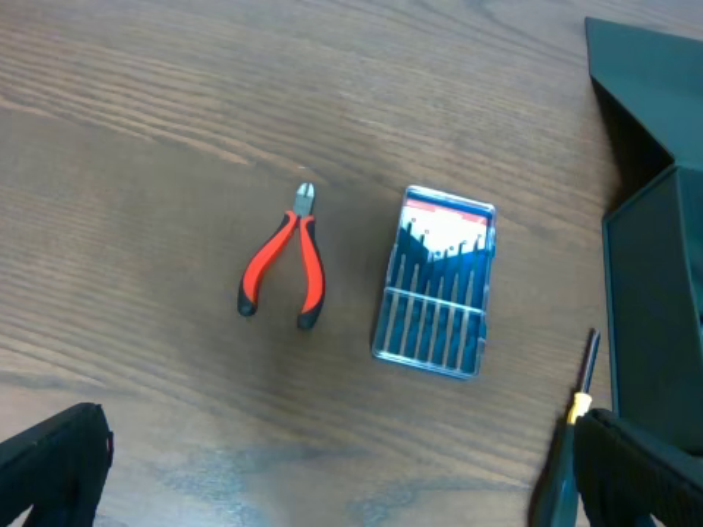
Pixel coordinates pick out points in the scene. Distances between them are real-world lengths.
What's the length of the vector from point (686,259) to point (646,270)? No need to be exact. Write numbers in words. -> Three centimetres
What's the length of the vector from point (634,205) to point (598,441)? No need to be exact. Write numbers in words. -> Thirty-two centimetres
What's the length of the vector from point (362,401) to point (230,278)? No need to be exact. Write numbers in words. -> Twelve centimetres
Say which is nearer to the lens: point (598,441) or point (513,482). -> Point (598,441)
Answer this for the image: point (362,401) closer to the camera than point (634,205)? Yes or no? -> Yes
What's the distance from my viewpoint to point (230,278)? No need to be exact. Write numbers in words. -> Thirty-three centimetres
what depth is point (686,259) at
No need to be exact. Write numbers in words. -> Twenty-nine centimetres
